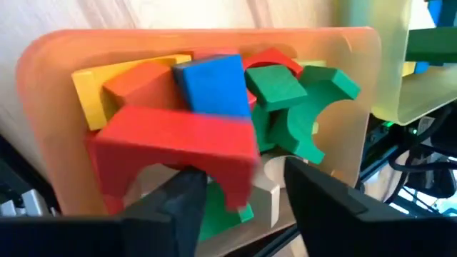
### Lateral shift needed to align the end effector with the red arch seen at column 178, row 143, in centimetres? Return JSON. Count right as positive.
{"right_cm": -3}

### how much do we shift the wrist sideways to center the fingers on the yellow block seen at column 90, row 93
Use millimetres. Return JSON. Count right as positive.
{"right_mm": -70}

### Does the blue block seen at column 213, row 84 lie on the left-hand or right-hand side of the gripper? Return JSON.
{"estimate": "left"}

